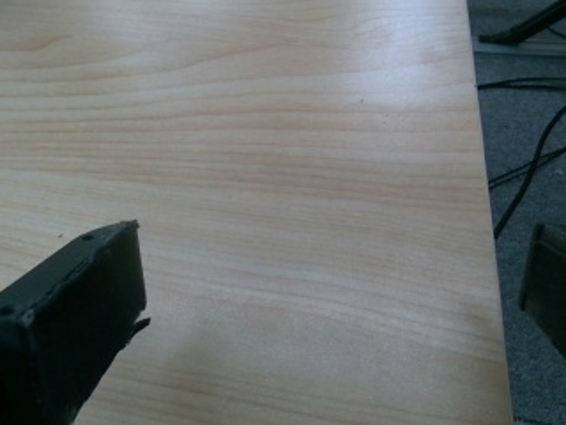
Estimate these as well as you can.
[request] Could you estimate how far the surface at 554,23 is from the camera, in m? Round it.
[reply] Roughly 1.15 metres
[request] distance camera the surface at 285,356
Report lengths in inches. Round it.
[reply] Roughly 4 inches
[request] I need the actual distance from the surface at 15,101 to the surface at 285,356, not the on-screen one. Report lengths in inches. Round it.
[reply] Roughly 6 inches
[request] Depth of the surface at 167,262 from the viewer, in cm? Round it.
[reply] Roughly 12 centimetres
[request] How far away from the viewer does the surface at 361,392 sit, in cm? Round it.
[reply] Roughly 10 centimetres
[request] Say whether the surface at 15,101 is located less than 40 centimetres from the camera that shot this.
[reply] Yes
